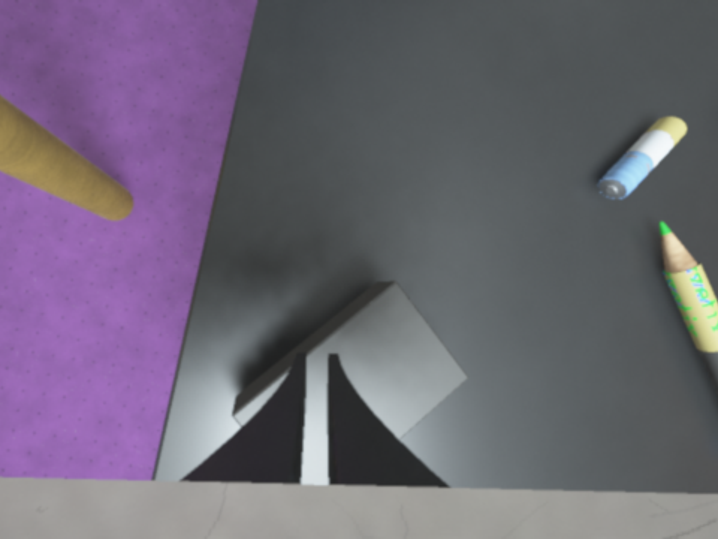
Tell me if the box at (374,364) is nearer to the camera than 90 mm.
[A] Yes
[B] No
Answer: B
Estimate how far from the lens the battery at (642,157) is.
[A] 440 mm
[B] 211 mm
Answer: B
Need to know if the spot at (649,280) is further from the camera than the spot at (376,243).
[A] Yes
[B] No
Answer: A
How far away does the spot at (500,295) sit from the point where this was shot?
[A] 138 mm
[B] 202 mm
[C] 94 mm
[D] 297 mm
Answer: B
depth of the spot at (361,156)
[A] 59 mm
[B] 333 mm
[C] 105 mm
[D] 187 mm
Answer: D
Is the camera more than 400 mm away from the spot at (498,418)?
[A] Yes
[B] No
Answer: B
what depth is the spot at (640,478) at
[A] 218 mm
[B] 99 mm
Answer: A
Based on this photo, what's the distance between the spot at (649,280) and the spot at (376,243)?
[A] 153 mm
[B] 76 mm
[C] 310 mm
Answer: A
